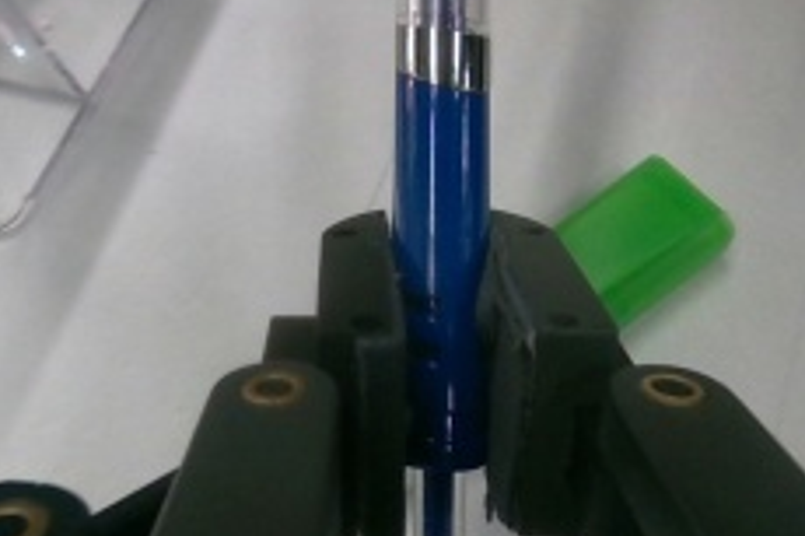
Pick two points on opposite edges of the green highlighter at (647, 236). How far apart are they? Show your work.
Real size: about 2.2 cm
Endpoints: (612, 188), (681, 281)
Size in the image = sqrt((681 - 612)^2 + (281 - 188)^2) = 116 px
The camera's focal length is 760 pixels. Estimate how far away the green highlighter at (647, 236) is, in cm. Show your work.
Distance = focal length * real size / size in the image = 760 * 2.2 / 116 = 14.4 cm
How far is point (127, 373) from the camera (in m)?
0.17
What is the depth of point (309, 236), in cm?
17.4
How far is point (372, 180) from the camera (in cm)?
17.6
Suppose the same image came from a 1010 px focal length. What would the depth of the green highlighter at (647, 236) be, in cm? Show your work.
Distance = focal length * real size / size in the image = 1010 * 2.2 / 116 = 19.2 cm
